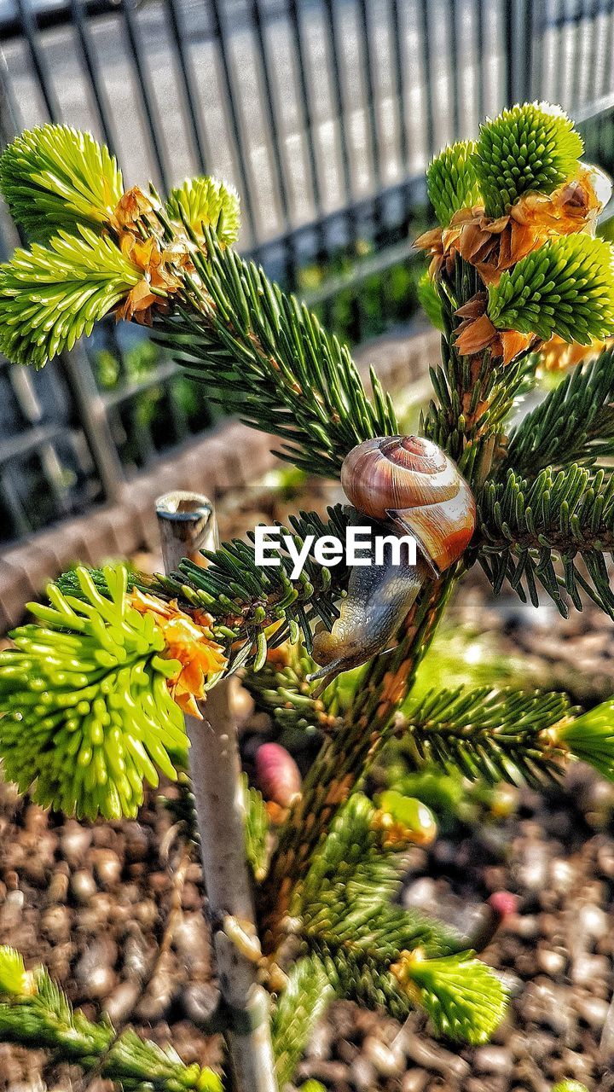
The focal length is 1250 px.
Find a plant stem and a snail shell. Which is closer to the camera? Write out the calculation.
Plant stem: pixel (349, 753), depth ≈ 22.2 cm
Snail shell: pixel (413, 494), depth ≈ 16.3 cm
Comparison: 16.3 < 22.2
Closer to the camera: snail shell
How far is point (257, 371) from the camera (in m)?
0.191
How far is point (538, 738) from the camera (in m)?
0.216
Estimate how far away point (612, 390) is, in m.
0.192
